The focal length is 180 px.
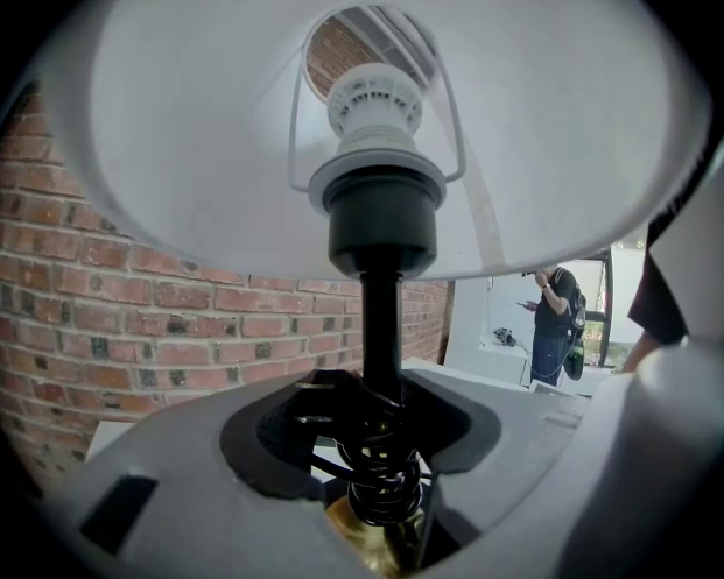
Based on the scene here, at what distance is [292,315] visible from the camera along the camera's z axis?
0.434m

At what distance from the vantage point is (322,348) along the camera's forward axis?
0.511m

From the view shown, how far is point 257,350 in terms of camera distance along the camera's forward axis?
14.56 inches

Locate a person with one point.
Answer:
[556,322]

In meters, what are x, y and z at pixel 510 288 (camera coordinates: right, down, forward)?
(1.691, -0.009, 1.665)

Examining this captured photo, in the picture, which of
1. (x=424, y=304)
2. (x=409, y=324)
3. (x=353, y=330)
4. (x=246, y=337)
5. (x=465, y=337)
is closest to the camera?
(x=246, y=337)

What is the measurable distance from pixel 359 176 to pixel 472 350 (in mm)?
1466

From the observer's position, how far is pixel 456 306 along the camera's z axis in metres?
1.284

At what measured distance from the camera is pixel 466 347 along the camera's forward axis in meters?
1.197

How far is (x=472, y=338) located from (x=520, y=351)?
1.436 ft

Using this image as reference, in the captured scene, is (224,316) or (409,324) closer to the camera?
(224,316)

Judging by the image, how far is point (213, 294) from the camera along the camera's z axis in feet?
0.977

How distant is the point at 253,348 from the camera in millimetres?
364

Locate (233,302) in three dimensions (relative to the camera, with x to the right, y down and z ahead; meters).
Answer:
(-0.273, 0.028, 0.328)

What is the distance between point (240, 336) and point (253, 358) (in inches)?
2.53

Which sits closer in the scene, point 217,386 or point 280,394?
point 280,394

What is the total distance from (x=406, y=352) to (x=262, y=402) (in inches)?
37.32

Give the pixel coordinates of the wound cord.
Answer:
(382, 486)

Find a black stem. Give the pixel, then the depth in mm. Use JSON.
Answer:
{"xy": [380, 304], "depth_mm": 87}

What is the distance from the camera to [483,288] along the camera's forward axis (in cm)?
116.7
